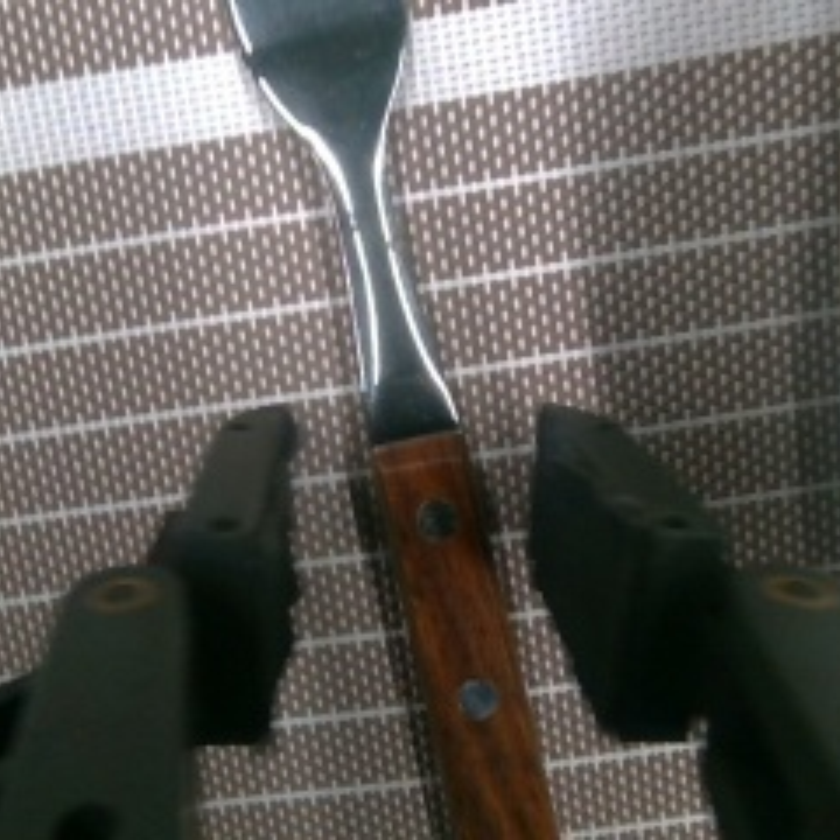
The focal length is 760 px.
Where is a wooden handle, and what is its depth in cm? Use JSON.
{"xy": [484, 729], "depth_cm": 10.6}
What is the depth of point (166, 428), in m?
0.114
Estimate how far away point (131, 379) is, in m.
0.113
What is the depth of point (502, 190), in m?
0.107
